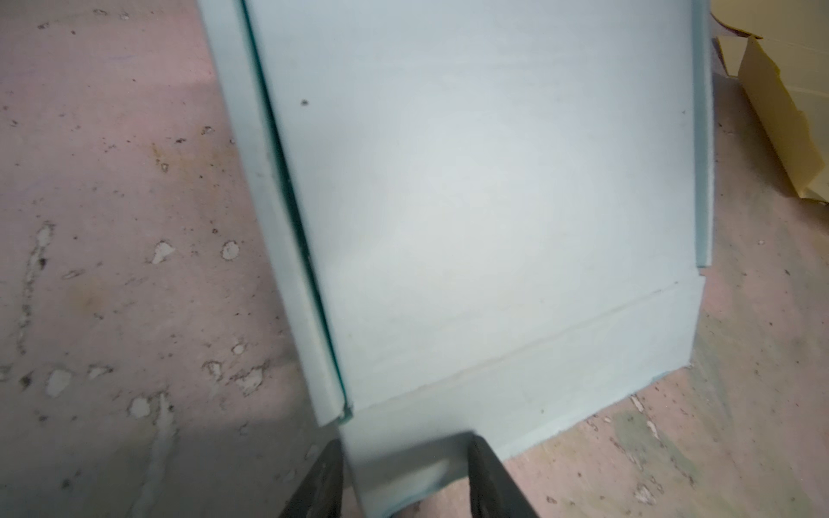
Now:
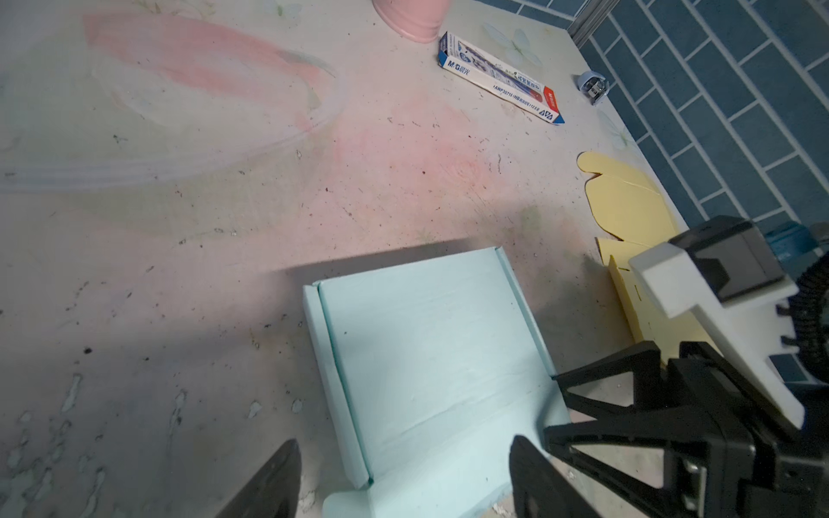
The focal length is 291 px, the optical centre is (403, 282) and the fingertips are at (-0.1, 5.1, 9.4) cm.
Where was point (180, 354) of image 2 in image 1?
[42, 173]
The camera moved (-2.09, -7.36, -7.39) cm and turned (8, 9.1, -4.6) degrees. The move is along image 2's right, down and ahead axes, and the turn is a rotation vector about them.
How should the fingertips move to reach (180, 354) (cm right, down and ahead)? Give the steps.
Match in image 1: (42, 173)
Lens distortion: small
Corrected for the turn = (42, 173) rotated by (-8, -9.1, 4.6) degrees = (-66, 161)
Disparity in x = -66 - 180 = -246 px
Pixels from centre = -66 - 403 = -469 px
Depth = (focal length * move right - pixels from centre * move ahead) / disparity = (291 * (-2.09) - (-469) * (-7.39)) / (-246) = (-608.19 - 3465.91) / (-246) = -4074.1 / (-246) = 16.6 cm
Right of the camera: about -12.7 cm
Down from the camera: about 3.8 cm
Offset = (right, down, depth) - fingertips = (-12.7, 3.8, 16.6) - (-0.1, 5.1, 9.4) = (-12.6, -1.3, 7.2) cm
If I closed now, would that point be between the fingertips? no
